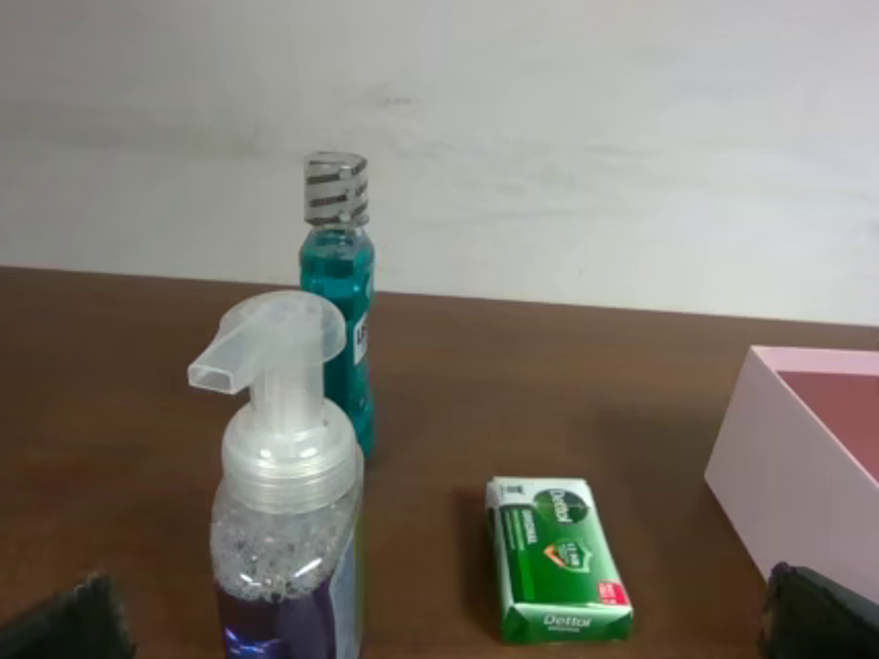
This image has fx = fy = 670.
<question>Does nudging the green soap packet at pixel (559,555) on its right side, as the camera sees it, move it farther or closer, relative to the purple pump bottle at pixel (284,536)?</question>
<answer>closer</answer>
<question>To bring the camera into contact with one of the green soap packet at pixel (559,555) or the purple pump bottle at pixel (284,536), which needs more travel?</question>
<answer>the green soap packet</answer>
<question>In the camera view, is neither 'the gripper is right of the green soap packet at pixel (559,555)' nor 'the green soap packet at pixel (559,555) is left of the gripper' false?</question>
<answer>no</answer>
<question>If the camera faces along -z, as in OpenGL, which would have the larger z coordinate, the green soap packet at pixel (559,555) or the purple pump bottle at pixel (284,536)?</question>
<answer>the purple pump bottle</answer>
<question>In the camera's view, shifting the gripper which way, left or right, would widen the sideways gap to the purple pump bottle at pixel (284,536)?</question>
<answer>right</answer>
